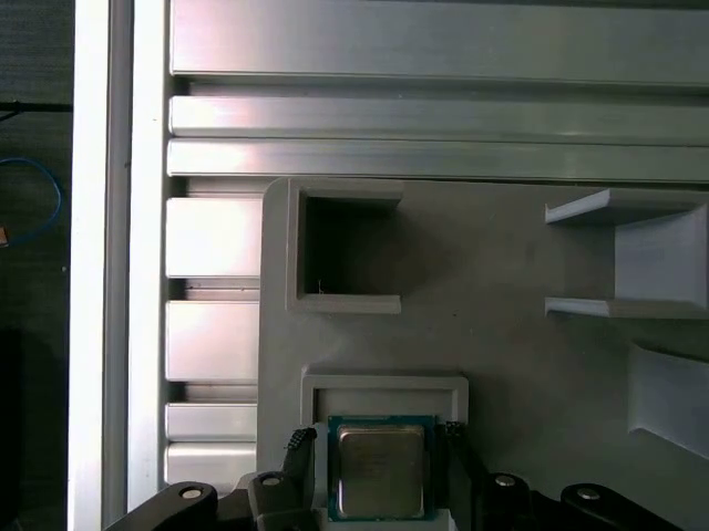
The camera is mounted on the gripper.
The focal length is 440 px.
Estimate the real-world distance between the cpu near [379, 470] and the spot at [537, 40]. Tell me briefly.
Close to 17.5 cm.
Distance of the cpu near [379, 470] from the lens? Tell me briefly.
Its depth is about 14.9 cm.
distance camera the spot at [557, 121]
Tell me briefly.
I'd estimate 17.4 cm.
Which object has the greater depth, the spot at [64, 323] or the spot at [537, 40]? Tell me briefly.
I'd go with the spot at [64, 323].
